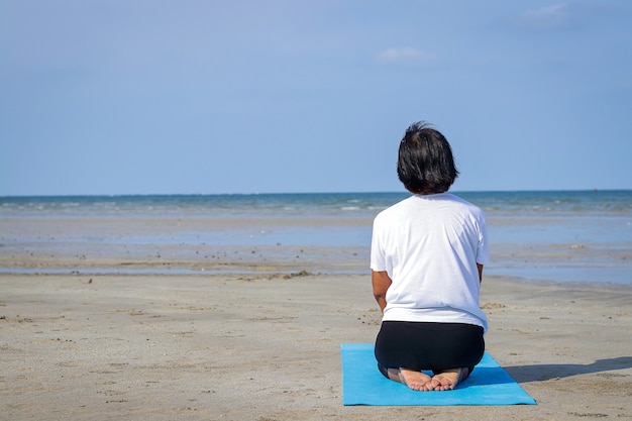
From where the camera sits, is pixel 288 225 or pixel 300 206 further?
pixel 300 206

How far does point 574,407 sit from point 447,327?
2.58 ft

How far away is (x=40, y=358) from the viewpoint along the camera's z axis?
235 inches

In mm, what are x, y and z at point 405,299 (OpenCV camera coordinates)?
(502, 499, 4785)

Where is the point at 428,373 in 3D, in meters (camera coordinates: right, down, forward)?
(0.70, 1.01, 5.27)

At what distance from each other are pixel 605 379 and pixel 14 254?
14.3 m

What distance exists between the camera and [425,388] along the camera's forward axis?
15.9ft

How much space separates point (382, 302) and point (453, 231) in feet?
2.20

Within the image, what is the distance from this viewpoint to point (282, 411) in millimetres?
4441

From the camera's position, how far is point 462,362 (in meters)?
4.87

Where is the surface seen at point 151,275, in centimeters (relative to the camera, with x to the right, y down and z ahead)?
(-248, 98, 1289)

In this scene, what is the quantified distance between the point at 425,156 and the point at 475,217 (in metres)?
0.47

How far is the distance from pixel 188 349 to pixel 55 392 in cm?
157

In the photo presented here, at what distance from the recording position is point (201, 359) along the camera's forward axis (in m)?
5.98

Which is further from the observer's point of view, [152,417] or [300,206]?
[300,206]

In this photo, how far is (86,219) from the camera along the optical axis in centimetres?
4066

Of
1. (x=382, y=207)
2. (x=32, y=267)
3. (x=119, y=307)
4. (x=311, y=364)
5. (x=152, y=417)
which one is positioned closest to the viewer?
(x=152, y=417)

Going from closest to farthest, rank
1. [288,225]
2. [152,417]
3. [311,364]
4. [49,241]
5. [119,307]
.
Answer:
[152,417] → [311,364] → [119,307] → [49,241] → [288,225]

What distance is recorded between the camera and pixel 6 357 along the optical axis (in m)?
6.04

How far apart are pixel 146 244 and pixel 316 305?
11.9 metres

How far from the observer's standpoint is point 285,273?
1333 centimetres

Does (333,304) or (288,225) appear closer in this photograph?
(333,304)

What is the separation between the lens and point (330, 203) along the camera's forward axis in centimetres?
6906
